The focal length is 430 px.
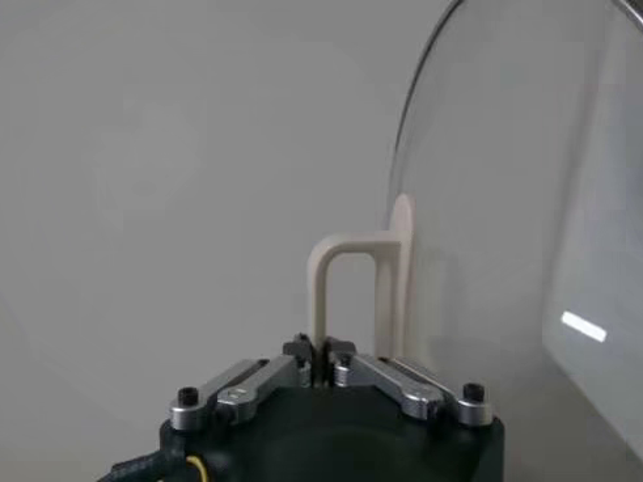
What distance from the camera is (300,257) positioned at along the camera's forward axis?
22.65 inches

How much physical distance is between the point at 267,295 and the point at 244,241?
0.271 ft

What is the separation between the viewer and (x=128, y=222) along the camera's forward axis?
0.557m

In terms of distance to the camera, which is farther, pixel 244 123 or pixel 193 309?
pixel 193 309

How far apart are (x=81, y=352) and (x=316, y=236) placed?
1.286 ft

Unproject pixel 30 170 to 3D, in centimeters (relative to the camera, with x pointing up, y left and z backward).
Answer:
(9.1, 37.8, -53.4)

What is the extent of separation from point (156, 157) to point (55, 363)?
35.6cm

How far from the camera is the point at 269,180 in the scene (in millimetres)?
547

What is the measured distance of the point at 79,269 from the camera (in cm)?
57.6

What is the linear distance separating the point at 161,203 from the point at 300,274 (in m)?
0.206

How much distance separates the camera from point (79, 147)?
528 millimetres

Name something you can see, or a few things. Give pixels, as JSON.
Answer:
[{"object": "cover", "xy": [554, 235]}]

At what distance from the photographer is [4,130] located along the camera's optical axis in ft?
1.699

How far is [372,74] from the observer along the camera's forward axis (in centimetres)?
50.8

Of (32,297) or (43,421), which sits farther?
(43,421)

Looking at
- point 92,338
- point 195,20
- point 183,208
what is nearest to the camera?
point 195,20

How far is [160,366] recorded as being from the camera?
619 millimetres

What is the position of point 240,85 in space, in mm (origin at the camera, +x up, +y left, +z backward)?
(186, 98, -512)
